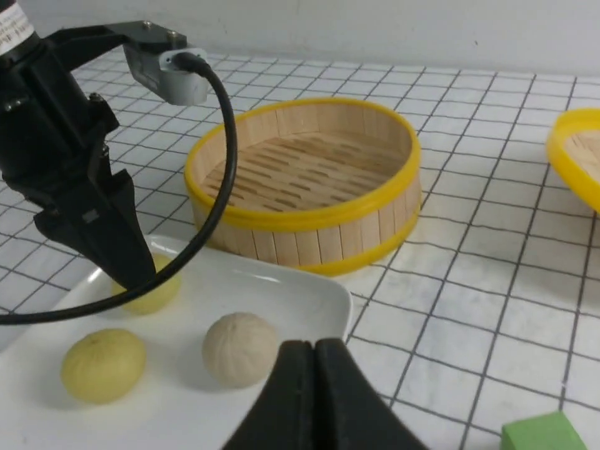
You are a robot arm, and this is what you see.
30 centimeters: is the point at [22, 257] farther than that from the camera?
Yes
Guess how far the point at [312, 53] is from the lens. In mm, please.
About 915 millimeters
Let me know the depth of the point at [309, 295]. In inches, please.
About 17.9 inches
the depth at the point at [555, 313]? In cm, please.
About 43.0 centimeters
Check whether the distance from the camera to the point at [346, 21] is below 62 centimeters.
No
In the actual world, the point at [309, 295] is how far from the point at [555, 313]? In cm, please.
About 18.6 centimeters
